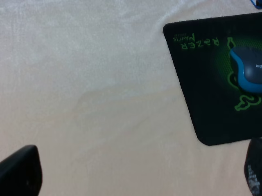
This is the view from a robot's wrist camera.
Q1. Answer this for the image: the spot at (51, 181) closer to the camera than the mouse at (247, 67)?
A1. Yep.

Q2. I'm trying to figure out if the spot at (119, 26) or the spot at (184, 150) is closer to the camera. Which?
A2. The spot at (184, 150).

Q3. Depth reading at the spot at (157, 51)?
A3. About 0.444 m.

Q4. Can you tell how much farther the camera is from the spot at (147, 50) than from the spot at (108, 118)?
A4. About 0.069 m.

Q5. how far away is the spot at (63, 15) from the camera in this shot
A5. About 0.482 m.

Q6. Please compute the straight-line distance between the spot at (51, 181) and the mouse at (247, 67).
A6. About 0.364 m.

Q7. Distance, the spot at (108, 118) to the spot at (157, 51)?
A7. About 0.157 m.

